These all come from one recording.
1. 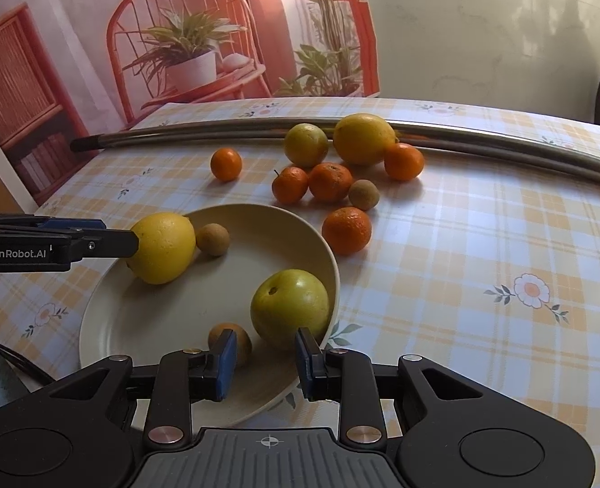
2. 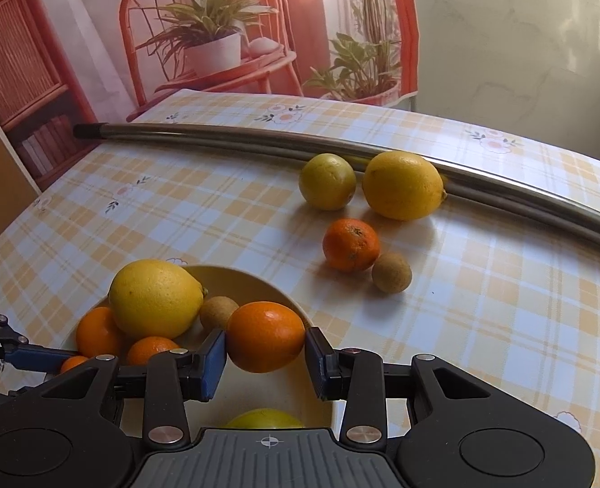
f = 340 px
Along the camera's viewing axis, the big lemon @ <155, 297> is 18.4 cm out.
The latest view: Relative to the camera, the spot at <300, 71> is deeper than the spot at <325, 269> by 59.0 cm.
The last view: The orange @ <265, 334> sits 12.4 cm from the camera.
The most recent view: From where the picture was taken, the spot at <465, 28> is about 92.2 cm away.
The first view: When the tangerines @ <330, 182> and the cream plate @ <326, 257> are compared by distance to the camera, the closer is the cream plate.
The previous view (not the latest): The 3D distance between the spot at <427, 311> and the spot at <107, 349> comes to 23.2 cm.
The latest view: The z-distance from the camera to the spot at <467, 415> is 5.7 cm.
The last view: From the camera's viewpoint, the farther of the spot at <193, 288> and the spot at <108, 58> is the spot at <108, 58>.
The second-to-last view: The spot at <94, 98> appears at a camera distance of 63.7 cm.
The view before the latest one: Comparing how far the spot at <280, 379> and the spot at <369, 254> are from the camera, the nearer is the spot at <280, 379>.
